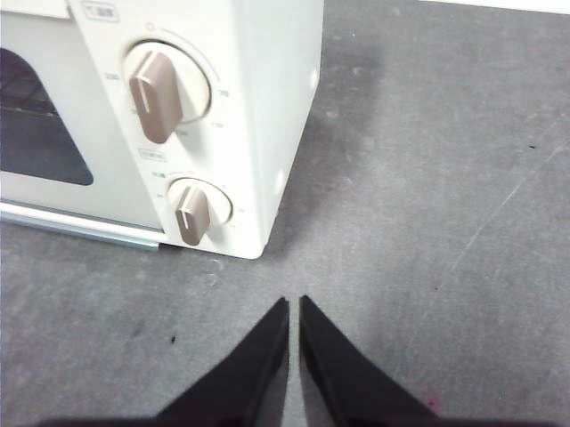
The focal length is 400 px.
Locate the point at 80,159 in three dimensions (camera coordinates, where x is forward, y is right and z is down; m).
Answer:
(0.220, -0.115, -0.029)

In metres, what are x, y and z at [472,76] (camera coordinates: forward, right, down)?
(0.440, 0.196, -0.149)

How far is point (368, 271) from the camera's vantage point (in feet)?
0.933

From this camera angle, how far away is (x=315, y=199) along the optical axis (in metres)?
0.327

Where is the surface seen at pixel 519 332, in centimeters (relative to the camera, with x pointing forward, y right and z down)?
(25.7, 14.5, 7.6)

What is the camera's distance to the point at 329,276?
0.926 ft

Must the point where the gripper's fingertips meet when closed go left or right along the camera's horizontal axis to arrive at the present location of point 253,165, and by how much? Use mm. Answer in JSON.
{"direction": "left", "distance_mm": 20}

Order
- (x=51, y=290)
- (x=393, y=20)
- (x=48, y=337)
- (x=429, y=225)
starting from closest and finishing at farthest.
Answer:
(x=48, y=337) < (x=51, y=290) < (x=429, y=225) < (x=393, y=20)

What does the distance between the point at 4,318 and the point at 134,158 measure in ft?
0.510

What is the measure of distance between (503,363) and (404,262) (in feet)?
0.280

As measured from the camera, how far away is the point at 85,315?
0.862 feet

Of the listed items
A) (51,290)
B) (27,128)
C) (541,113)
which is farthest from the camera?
(541,113)

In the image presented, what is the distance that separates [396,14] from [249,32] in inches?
17.84

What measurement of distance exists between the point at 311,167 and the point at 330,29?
0.247 metres

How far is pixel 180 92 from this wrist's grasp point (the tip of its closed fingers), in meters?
0.097

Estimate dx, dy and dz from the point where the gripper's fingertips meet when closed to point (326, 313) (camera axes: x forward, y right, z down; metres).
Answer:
(0.141, 0.022, 0.037)

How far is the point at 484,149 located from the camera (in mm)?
365

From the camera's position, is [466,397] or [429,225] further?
[429,225]

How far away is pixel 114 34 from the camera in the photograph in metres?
0.150

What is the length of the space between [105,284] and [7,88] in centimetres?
13.9

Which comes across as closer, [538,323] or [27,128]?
[27,128]

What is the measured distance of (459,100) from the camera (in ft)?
1.349

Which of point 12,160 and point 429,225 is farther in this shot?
point 429,225

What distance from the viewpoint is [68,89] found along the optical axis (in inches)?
7.09

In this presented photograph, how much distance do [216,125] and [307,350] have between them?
0.112m

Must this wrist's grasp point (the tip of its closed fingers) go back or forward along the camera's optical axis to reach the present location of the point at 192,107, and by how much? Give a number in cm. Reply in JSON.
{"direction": "forward", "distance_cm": 4.3}

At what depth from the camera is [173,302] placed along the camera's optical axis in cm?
26.9
